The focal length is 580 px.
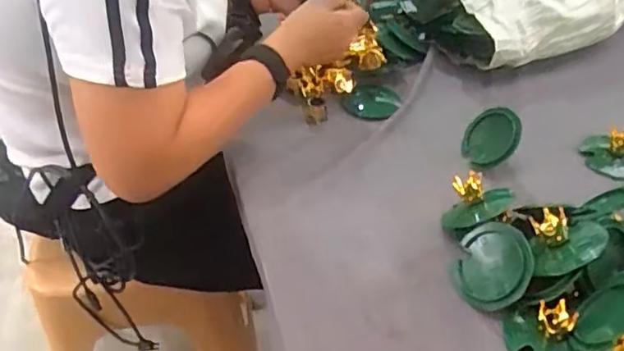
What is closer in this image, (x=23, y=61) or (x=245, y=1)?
(x=23, y=61)

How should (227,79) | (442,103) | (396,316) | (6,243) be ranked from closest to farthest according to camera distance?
(396,316), (227,79), (442,103), (6,243)

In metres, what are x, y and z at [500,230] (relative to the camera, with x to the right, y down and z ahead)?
(0.170, 0.050, 0.528)

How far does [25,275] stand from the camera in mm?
1541

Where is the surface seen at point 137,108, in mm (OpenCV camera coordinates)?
(-159, -61, 531)

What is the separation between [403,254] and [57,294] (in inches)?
21.15

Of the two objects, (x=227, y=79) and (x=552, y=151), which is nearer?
(x=227, y=79)

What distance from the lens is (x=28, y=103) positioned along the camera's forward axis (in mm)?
677

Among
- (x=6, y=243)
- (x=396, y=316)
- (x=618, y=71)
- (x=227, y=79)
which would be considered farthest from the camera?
(x=6, y=243)

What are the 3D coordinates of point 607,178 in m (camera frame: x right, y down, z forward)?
(0.347, 0.003, 0.688)

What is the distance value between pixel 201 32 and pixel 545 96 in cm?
46.3

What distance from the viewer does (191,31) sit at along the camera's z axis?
0.639m

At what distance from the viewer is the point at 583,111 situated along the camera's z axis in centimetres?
77.3

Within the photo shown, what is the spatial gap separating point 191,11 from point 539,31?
47.9 cm

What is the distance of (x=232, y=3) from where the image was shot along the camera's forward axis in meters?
0.868

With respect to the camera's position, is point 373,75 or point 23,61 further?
point 373,75

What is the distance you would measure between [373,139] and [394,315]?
0.255 metres

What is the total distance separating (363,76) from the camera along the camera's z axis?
80.5cm

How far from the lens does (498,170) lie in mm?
655

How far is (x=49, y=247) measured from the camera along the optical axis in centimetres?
89.5

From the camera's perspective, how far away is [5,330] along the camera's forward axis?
1491mm

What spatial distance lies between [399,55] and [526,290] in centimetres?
45.5

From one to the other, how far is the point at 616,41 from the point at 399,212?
542 mm
